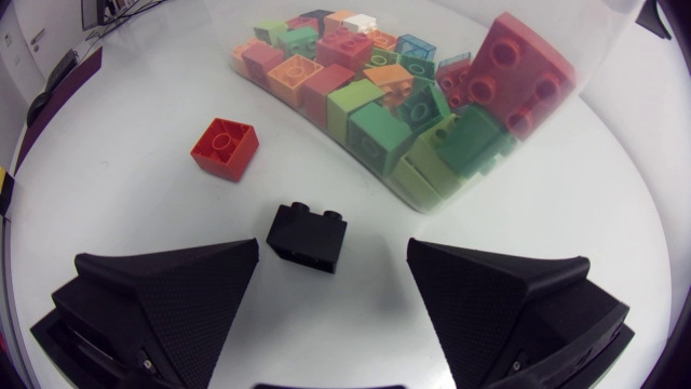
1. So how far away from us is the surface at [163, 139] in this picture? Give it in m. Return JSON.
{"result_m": 0.168}
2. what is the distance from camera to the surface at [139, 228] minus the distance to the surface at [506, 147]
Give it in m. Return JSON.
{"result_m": 0.059}
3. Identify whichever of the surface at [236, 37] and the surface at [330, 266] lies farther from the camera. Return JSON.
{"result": "surface at [236, 37]"}
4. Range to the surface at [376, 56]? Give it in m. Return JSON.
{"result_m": 0.083}
